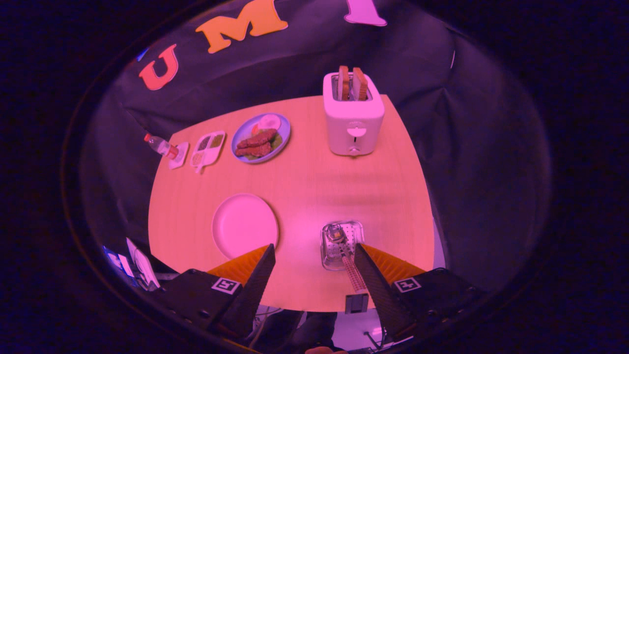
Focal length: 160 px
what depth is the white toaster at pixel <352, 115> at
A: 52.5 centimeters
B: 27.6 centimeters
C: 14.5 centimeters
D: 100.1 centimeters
B
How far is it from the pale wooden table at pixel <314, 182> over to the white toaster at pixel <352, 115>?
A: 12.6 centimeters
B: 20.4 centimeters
B
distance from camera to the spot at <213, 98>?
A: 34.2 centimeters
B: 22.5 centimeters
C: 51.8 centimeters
C
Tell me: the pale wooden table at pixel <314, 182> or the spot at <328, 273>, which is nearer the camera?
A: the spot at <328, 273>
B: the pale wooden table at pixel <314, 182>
A
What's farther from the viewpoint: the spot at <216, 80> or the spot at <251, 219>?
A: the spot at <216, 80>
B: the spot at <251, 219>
A
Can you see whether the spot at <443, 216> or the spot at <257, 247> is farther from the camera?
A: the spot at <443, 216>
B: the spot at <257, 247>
A
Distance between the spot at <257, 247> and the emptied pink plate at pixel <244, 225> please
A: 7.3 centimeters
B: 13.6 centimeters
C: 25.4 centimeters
A
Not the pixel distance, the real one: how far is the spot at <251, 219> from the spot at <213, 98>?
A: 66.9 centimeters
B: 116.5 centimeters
A
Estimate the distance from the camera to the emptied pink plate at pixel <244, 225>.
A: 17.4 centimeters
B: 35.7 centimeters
B
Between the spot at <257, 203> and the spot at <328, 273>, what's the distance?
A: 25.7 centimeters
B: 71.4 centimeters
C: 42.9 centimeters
A
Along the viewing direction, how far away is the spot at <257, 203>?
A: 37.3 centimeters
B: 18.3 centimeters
A
